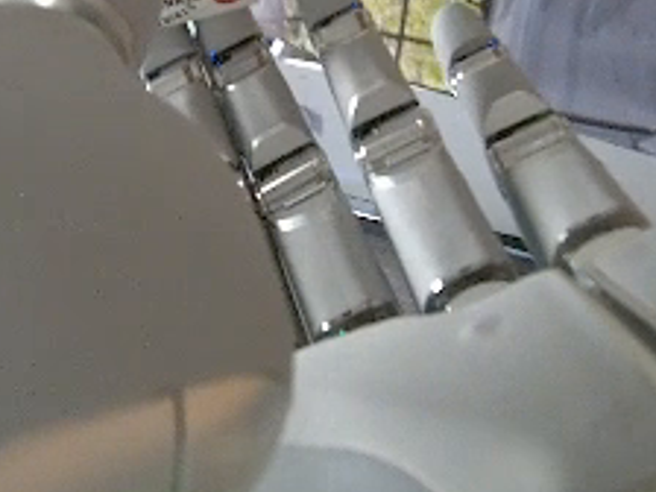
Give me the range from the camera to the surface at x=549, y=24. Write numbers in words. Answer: Sixty-six centimetres.
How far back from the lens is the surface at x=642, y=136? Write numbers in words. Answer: Sixty-seven centimetres.
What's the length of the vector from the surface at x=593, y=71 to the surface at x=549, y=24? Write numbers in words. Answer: Six centimetres.
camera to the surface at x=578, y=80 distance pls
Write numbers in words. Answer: Sixty-seven centimetres.
